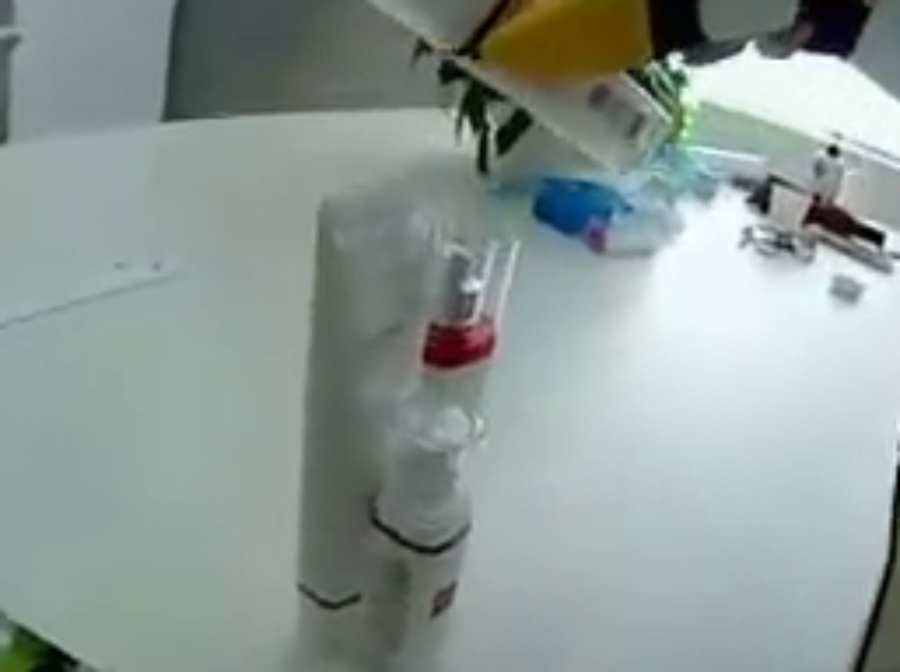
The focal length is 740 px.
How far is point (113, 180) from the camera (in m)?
0.804
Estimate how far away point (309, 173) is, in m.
0.953
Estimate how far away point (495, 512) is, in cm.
39.6
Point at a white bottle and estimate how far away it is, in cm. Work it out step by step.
Location: (421, 519)
Edge pixels: (373, 538), (463, 550)
Size in the image = √((463 − 373)² + (550 − 538)²) = 91 px
Physical size ≈ 3.1 cm
Depth = focal length × physical size ÷ size in the image = 740 × 3.1 ÷ 91 = 25.2 cm
